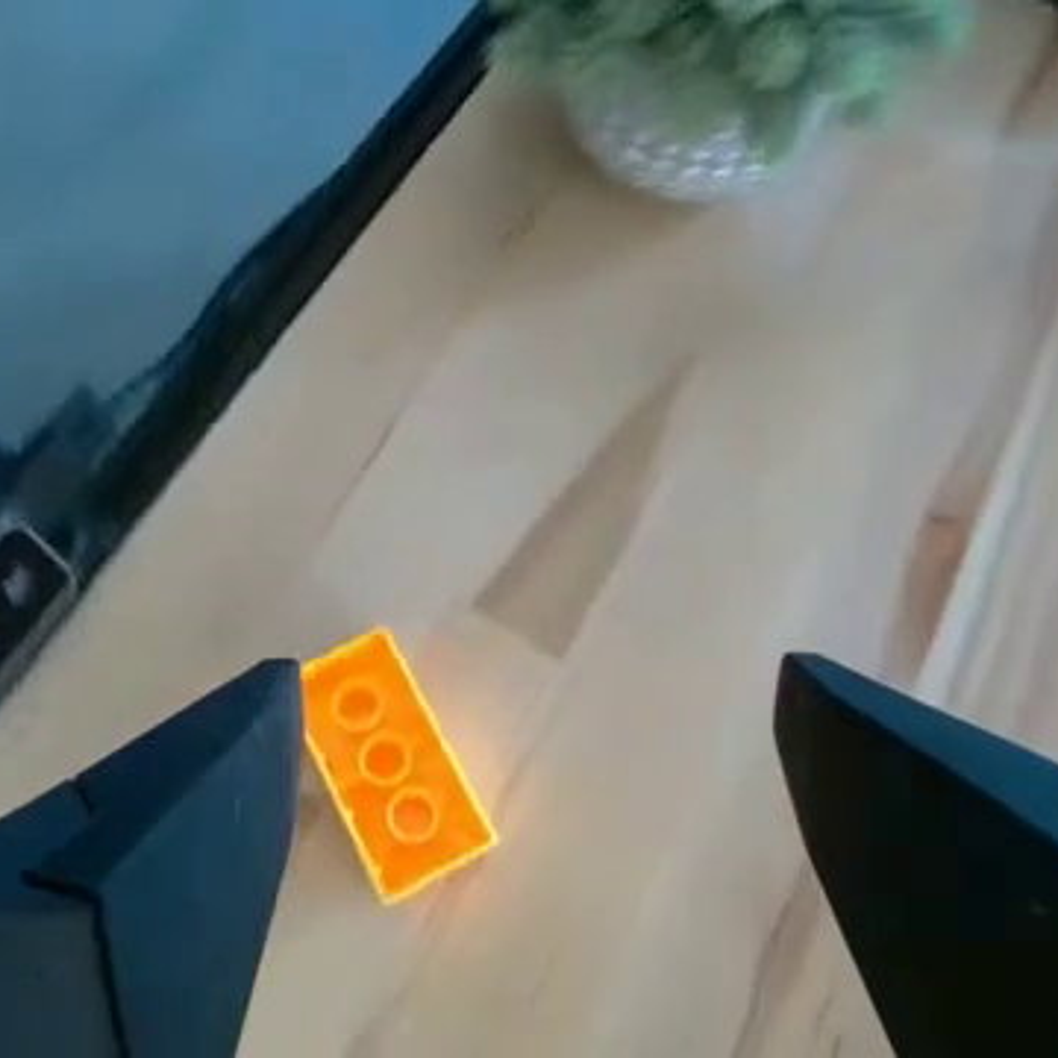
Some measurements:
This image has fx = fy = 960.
Q: what is distance of the block to the camera
[cm] Tell me briefly.
A: 24.8 centimetres or so.
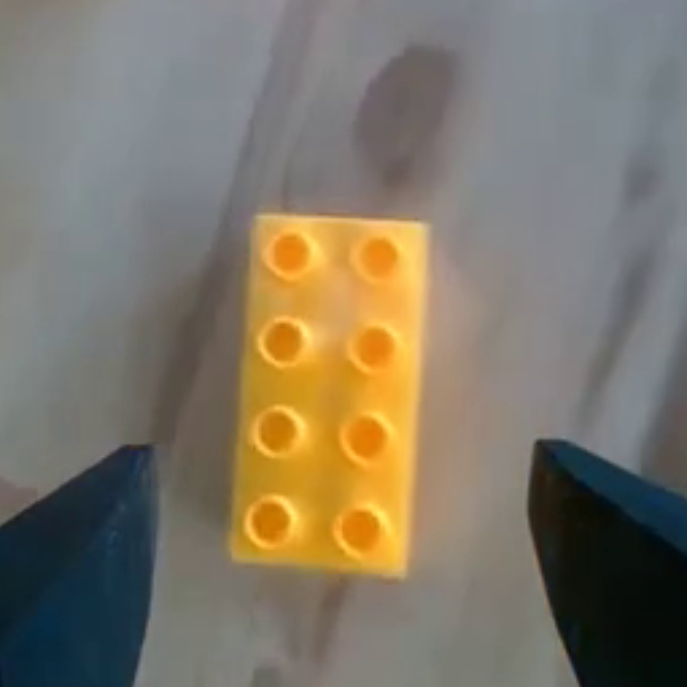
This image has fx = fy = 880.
Q: what is distance of the yellow block to the camera
[cm] Tell me briefly.
A: 16.0 centimetres or so.
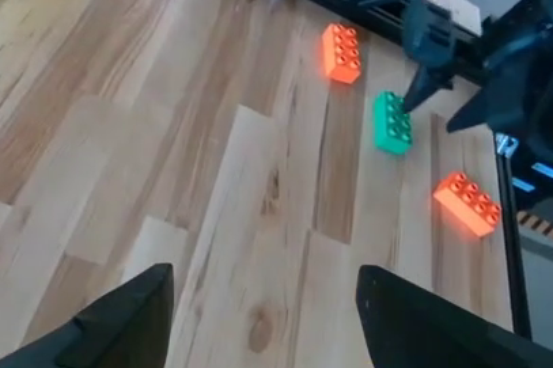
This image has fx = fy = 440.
Q: what is distance of the green block to the camera
[cm] Tell me briefly.
A: 44.8 centimetres or so.
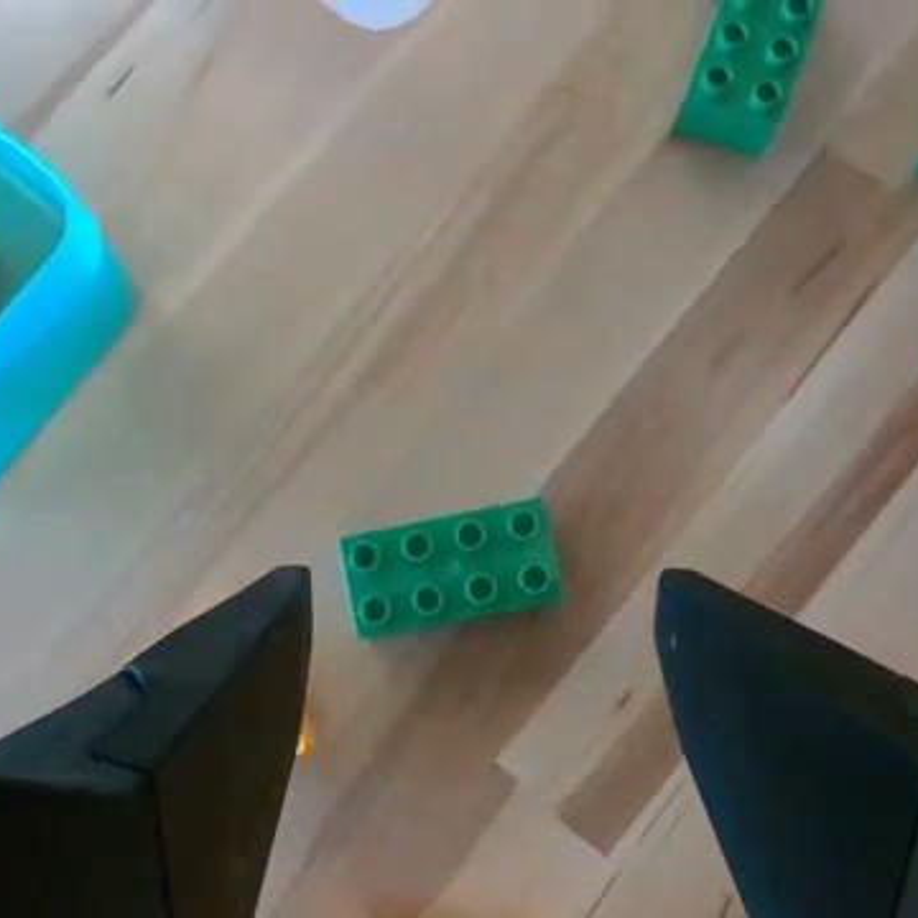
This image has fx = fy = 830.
Q: what is distance of the green block to the camera
[cm] Tell me briefly.
A: 24.6 centimetres or so.
